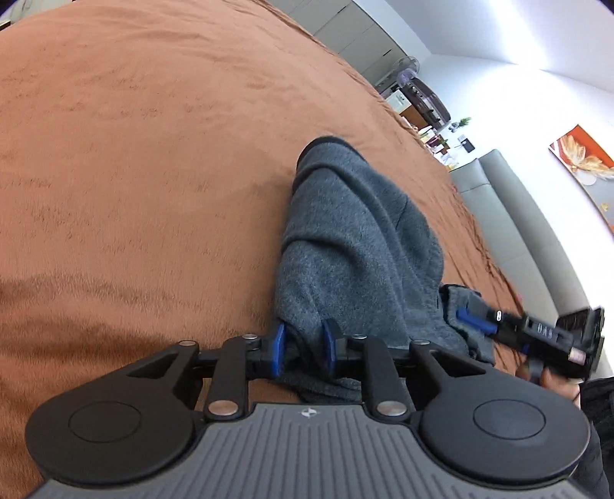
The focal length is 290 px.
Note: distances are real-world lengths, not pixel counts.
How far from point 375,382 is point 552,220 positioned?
199.8cm

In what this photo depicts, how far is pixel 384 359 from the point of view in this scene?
85mm

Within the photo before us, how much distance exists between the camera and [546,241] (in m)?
1.28

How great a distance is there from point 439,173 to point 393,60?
9.149 ft

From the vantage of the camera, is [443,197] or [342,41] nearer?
[443,197]

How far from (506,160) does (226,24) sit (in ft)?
7.28

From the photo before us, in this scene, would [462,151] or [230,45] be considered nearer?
[230,45]

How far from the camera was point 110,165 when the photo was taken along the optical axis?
0.13 metres

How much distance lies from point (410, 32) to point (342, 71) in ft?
10.11

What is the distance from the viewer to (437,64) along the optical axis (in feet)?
9.24

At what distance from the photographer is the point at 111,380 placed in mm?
62

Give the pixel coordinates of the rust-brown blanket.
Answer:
(154, 154)

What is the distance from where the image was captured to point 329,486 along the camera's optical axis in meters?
0.04

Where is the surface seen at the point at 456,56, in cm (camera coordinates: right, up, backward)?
(181.3, 250.7, -260.8)

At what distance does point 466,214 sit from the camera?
1.42 metres

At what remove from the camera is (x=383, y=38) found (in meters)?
2.89

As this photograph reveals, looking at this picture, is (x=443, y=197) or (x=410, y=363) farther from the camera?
(x=443, y=197)

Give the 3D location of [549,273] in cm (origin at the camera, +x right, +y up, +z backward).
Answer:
(135.2, -11.4, -119.7)
